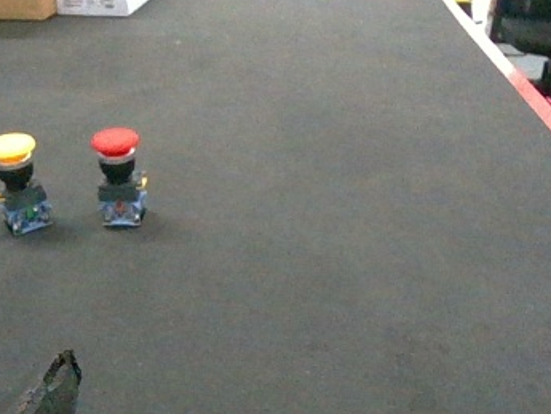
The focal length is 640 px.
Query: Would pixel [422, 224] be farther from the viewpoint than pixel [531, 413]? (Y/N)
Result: Y
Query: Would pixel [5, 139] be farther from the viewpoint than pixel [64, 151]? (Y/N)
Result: N
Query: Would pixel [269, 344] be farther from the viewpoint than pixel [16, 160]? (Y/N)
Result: N
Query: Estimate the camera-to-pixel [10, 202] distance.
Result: Approximately 51.7cm
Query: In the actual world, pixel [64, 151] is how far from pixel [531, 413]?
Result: Approximately 52.2cm
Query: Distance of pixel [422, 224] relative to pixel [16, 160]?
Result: Approximately 34.3cm
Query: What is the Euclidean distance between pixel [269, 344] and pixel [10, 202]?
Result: Approximately 24.8cm
